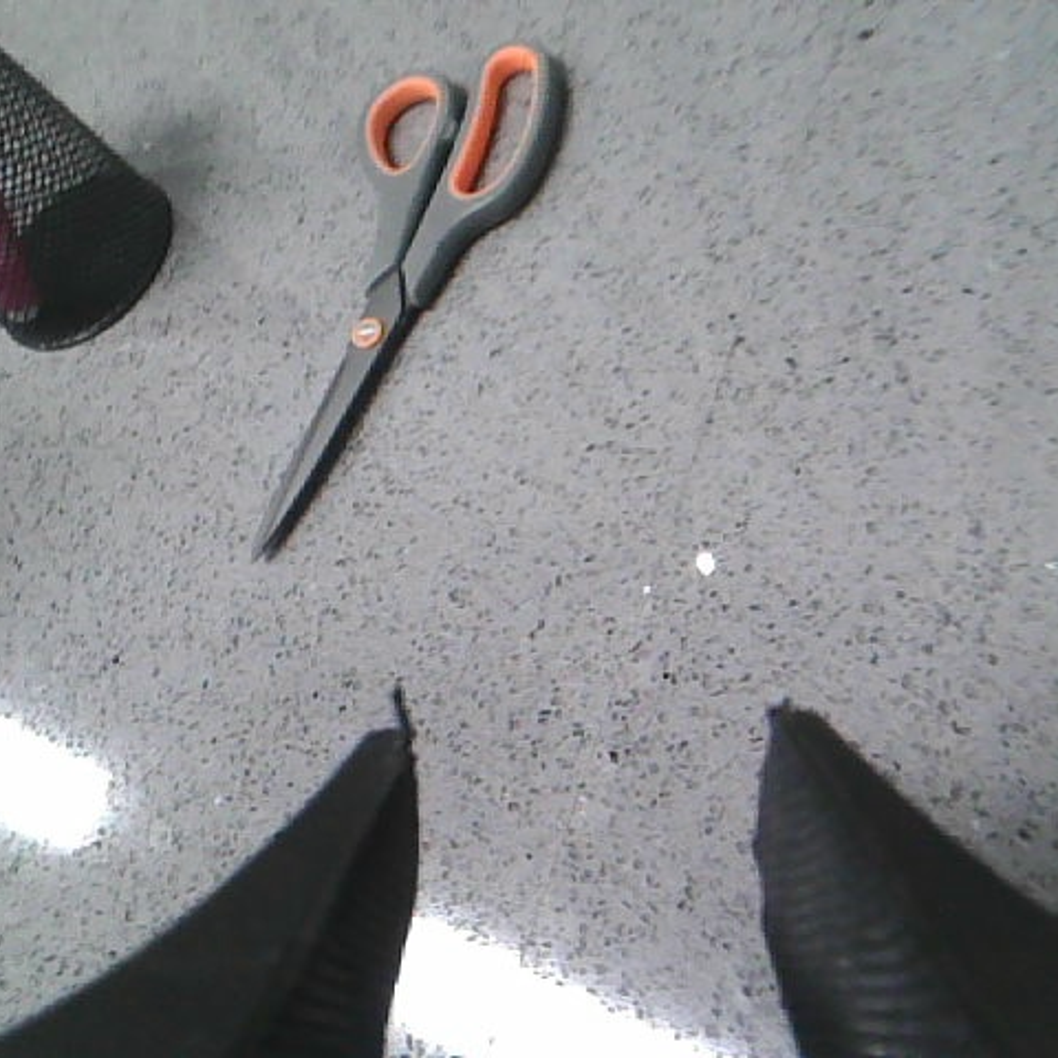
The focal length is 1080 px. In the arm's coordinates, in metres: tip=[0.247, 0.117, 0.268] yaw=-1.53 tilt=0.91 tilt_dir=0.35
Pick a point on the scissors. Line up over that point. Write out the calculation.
Scissors: pixel (437, 208)
Where the gripper would land: (859, 941)
Error right in the image: about -0.101 m
Error up in the image: about 0.233 m
Image right, in the arm's axes = (cos(yaw), sin(yaw)) = (cos(-1.53), sin(-1.53)) = (0.041, -0.999)
Image up, in the arm's axes = (-sin(yaw), cos(yaw)) = (0.999, 0.041)
Move = error right * image right + error up * image up = -0.101 * (0.041, -0.999) + 0.233 * (0.999, 0.041) = (0.229, 0.110) m
New position = tip + move = (0.247, 0.117) + (0.229, 0.110) = (0.476, 0.227) m
Length of the move = sqrt(0.229^2 + 0.110^2) = 0.254 m
Lined up to begin with (within 0.02 m)? 0.254 >= 0.02, so no
